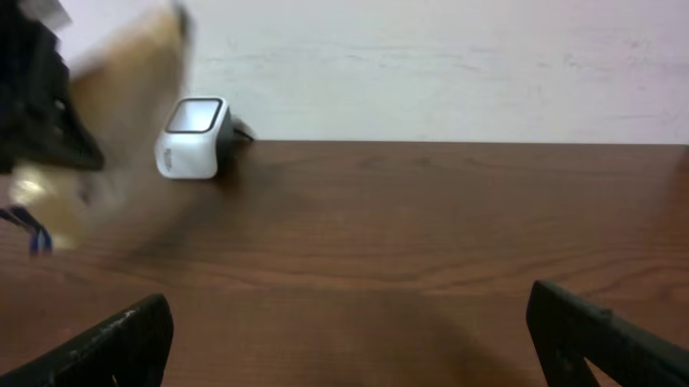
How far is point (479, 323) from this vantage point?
0.940ft

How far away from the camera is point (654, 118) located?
21.88 inches

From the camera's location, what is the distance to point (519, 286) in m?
0.32

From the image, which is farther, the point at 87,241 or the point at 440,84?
the point at 440,84

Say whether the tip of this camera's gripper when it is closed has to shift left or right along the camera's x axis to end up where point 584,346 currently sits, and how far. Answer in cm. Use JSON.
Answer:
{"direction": "right", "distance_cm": 5.2}

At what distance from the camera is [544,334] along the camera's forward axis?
0.09m

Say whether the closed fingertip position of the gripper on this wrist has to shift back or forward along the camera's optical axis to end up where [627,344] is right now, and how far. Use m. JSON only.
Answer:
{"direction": "back", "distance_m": 0.032}

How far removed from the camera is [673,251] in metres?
0.36

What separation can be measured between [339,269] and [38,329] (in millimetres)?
258

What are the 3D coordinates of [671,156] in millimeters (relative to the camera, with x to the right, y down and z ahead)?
(515, -56, 540)

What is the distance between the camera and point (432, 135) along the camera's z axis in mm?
594

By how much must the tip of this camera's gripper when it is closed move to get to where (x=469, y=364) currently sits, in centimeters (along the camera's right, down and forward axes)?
(9.5, 9.3, 16.1)

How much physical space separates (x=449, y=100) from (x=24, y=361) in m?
0.58

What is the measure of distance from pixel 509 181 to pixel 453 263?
0.20m

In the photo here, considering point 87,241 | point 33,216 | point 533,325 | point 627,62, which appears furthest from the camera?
point 627,62

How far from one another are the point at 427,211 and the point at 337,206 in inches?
4.35

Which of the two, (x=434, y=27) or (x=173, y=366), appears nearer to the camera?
(x=173, y=366)

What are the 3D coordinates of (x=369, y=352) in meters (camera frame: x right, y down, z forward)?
(0.022, 0.122, 0.266)

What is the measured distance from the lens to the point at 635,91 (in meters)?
0.54

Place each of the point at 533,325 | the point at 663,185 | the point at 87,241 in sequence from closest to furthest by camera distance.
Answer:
the point at 533,325
the point at 87,241
the point at 663,185

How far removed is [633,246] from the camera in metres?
0.36

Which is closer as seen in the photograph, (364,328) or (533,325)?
(533,325)

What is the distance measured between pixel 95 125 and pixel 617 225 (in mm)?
526

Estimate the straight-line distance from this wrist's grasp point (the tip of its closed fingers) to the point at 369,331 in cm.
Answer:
20.3

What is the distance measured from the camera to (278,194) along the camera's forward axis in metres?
0.46

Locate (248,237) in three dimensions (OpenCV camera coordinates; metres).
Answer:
(-0.103, 0.050, 0.387)

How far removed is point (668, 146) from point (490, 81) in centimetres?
32.3
